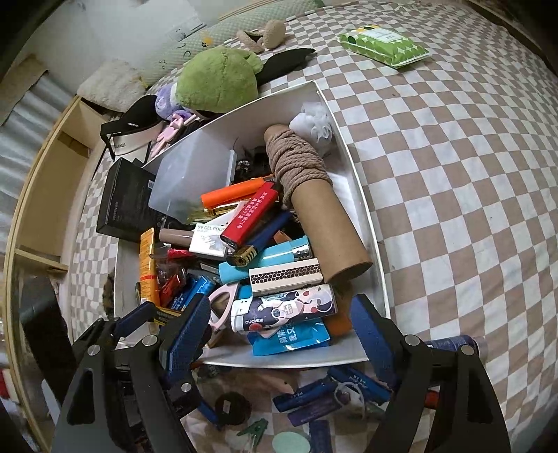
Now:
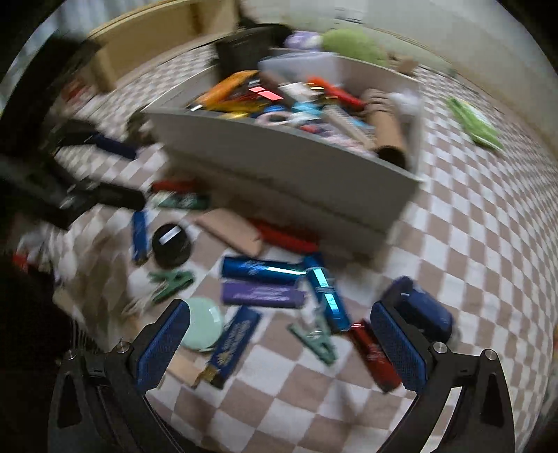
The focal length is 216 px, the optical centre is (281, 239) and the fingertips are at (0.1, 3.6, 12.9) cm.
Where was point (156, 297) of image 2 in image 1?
[254, 444]
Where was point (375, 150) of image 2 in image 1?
[328, 283]
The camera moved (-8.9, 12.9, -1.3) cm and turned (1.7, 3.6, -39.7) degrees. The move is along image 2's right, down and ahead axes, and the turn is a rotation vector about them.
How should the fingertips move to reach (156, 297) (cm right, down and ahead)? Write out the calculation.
Match in image 1: (254, 444)
Lens distortion: too large to triangulate
Depth ≈ 18.4 cm
Right of the camera ≈ -12.4 cm
Down from the camera ≈ 5.8 cm
From the fingertips = (right, down, depth) - fingertips = (-12.4, 5.8, 18.4) - (0.1, 3.6, 12.9) = (-12.5, 2.2, 5.5) cm
Between the fingers? no
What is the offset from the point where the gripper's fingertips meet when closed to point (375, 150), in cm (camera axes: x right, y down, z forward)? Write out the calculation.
Match in image 1: (328, 283)
Lens distortion: too large to triangulate
Depth ≈ 17.1 cm
Right of the camera ≈ 8.6 cm
Down from the camera ≈ -8.1 cm
From the fingertips = (right, down, depth) - fingertips = (8.6, -8.1, 17.1) - (0.1, 3.6, 12.9) = (8.5, -11.7, 4.2) cm
Between the fingers? no
